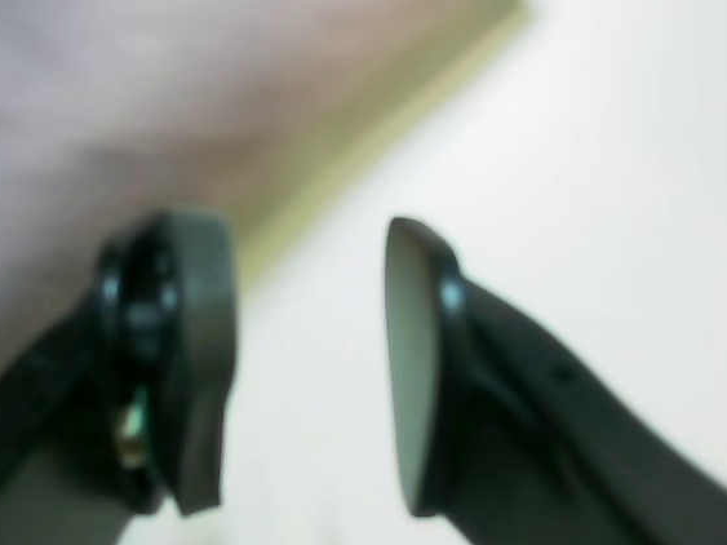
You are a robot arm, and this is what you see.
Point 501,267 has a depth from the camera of 19.5 centimeters.
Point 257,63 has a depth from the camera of 20.0 centimeters.
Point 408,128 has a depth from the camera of 20.0 centimeters.
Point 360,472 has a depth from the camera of 18.4 centimeters.
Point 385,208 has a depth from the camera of 19.6 centimeters.
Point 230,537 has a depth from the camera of 18.0 centimeters.
